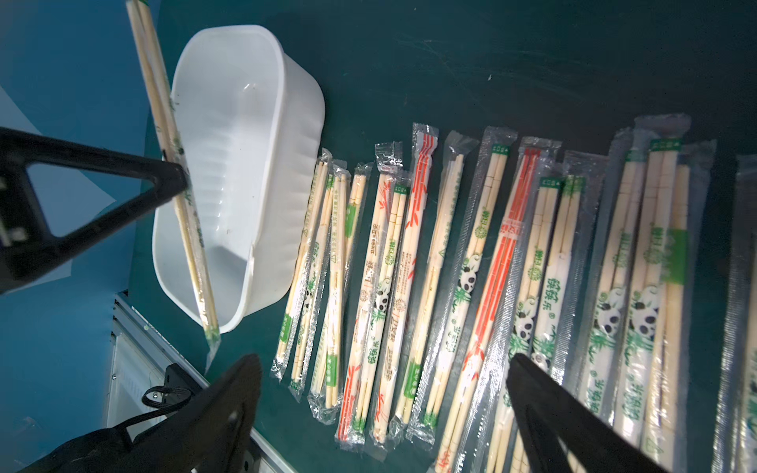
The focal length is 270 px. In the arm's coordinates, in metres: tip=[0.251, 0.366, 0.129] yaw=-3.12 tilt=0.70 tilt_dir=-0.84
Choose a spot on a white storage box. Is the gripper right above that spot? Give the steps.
White storage box: pixel (248, 101)
Going straight down, the gripper lands at: (454, 306)
Offset right in the picture ≈ -0.231 m
Offset up in the picture ≈ 0.195 m
Picture right, in the arm's axes = (cos(yaw), sin(yaw)) = (cos(-3.12), sin(-3.12)) = (-1.000, -0.022)
Picture up, in the arm's axes = (-sin(yaw), cos(yaw)) = (0.022, -1.000)
Move = offset right · picture right + offset up · picture up = -0.231 · (-1.000, -0.022) + 0.195 · (0.022, -1.000) = (0.235, -0.190) m
Goal = tip + move = (0.251, 0.366) + (0.235, -0.190) = (0.486, 0.176) m
Distance to move = √(0.235² + (-0.190)²) = 0.302 m
Lined up (within 0.02 m)? 0.302 ≥ 0.02, so no
